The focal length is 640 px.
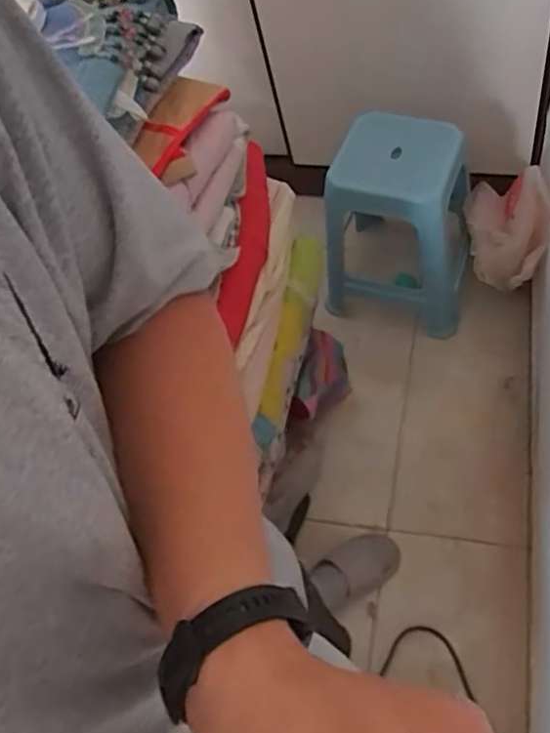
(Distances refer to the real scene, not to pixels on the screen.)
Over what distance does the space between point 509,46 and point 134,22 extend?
118.7 centimetres

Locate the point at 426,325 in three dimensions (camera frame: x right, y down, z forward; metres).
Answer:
(0.430, -0.117, 1.766)

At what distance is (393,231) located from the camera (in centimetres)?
185.3

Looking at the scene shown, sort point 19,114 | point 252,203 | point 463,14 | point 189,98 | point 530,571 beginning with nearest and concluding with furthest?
point 19,114 → point 189,98 → point 252,203 → point 530,571 → point 463,14

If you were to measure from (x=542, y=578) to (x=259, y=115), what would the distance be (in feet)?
4.808

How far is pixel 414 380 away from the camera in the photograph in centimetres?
172.0

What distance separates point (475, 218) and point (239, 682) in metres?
1.481

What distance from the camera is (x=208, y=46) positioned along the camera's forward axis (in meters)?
1.744

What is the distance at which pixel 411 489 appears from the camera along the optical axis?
1.502 meters

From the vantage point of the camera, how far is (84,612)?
0.313 meters

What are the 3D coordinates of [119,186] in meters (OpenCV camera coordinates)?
(-0.073, -0.088, 0.318)

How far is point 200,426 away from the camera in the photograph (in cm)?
36.5

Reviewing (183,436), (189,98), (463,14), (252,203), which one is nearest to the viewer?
(183,436)

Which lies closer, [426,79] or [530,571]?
[530,571]

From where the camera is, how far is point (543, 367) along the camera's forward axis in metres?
1.455

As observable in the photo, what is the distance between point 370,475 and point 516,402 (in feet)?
1.306

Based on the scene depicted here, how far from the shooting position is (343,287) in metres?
1.715

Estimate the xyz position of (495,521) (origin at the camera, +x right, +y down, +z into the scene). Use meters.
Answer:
(0.493, 0.341, 1.417)

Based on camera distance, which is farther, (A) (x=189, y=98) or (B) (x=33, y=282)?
(A) (x=189, y=98)

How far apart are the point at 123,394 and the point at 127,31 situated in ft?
2.453

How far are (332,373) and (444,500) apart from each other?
0.403 m

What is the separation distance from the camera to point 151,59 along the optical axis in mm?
915

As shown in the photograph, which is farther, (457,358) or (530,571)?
(457,358)
